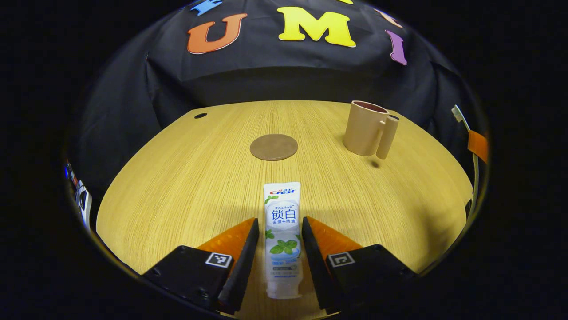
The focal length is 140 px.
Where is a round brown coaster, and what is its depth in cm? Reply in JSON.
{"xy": [273, 147], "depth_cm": 26.5}
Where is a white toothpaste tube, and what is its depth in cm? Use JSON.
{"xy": [282, 231], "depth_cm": 13.0}
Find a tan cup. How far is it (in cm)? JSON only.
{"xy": [366, 129], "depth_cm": 20.5}
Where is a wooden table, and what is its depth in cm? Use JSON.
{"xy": [177, 178], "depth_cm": 19.8}
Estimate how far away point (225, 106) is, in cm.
52.3
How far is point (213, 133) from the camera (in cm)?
32.5
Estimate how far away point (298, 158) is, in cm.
23.8
